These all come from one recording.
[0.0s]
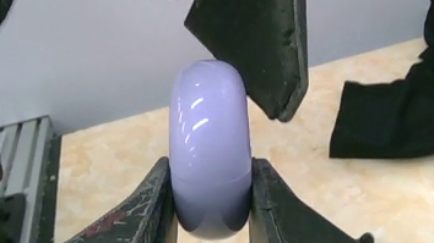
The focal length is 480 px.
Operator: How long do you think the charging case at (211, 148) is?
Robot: 4.7 centimetres.
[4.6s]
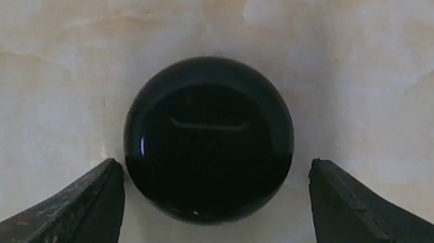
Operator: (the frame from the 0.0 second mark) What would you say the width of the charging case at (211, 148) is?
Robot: 2.0 centimetres.
